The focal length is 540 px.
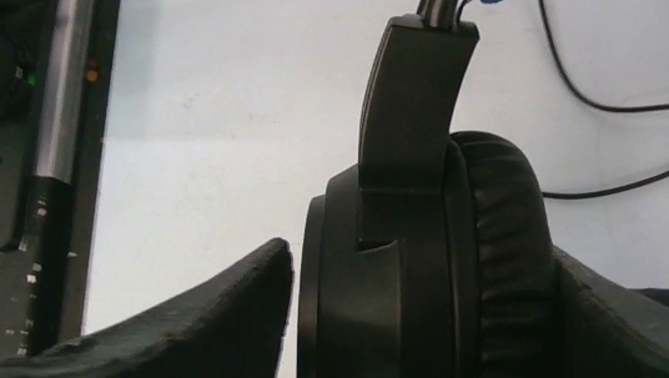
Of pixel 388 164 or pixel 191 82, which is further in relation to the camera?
pixel 191 82

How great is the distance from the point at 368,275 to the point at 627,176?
0.272 m

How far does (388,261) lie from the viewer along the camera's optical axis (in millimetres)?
111

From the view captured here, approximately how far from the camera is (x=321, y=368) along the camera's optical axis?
110 millimetres

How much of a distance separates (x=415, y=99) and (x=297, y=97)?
0.749 feet

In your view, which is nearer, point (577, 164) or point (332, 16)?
point (577, 164)

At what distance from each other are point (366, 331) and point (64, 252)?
10.87 inches

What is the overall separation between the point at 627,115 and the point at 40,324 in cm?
36.9

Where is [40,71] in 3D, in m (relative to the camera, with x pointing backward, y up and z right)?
(-0.339, 0.069, -0.171)

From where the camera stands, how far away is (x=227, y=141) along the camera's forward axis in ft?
1.089

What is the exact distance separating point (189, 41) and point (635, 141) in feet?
0.949

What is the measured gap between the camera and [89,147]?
345 millimetres

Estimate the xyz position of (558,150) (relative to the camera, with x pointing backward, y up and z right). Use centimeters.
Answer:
(-32.2, 2.4, 14.1)

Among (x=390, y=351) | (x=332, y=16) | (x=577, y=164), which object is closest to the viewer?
(x=390, y=351)

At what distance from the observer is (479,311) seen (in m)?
0.104

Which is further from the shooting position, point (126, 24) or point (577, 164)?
point (126, 24)

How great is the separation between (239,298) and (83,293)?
10.18 inches

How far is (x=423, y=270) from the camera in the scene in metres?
0.109

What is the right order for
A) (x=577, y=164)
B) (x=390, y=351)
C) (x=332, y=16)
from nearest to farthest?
(x=390, y=351) → (x=577, y=164) → (x=332, y=16)

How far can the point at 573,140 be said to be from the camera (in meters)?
0.323

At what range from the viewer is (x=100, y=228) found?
32.4 centimetres

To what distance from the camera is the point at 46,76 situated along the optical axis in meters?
0.343

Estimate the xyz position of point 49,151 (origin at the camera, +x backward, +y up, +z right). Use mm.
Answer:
(-334, 22, -163)
